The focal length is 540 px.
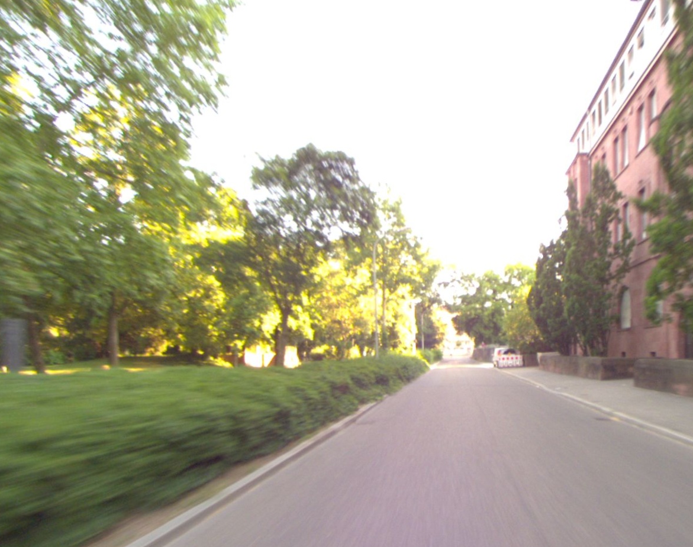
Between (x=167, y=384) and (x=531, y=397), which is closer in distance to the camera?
(x=167, y=384)

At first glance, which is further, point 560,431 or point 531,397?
point 531,397

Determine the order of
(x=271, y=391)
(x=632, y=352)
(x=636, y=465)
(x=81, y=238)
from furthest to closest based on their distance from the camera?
(x=632, y=352), (x=81, y=238), (x=271, y=391), (x=636, y=465)

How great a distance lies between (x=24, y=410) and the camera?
20.6ft

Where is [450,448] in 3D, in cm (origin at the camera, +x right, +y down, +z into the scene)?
(188, 311, 911)

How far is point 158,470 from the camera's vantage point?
5636 millimetres

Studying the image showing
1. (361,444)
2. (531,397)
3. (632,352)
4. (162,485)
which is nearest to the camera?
(162,485)

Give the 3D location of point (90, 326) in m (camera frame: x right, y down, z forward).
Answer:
(-25.59, 5.89, 59.81)

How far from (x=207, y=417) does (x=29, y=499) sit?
2.77m

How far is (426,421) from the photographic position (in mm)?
12895

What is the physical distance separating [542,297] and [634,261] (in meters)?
8.82

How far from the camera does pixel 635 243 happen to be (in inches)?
1003

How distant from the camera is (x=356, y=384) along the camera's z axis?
1857 cm

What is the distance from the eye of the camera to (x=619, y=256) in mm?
25966

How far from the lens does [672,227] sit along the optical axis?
43.2 feet

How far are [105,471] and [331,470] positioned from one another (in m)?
3.70

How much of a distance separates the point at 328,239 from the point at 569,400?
957cm

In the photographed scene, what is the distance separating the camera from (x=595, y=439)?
938cm

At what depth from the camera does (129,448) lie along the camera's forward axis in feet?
17.9

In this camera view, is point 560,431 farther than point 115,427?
Yes

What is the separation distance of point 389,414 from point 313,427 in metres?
4.49

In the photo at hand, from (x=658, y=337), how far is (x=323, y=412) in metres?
18.6

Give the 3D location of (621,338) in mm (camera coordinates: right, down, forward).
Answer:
(15691, 3574, 28348)
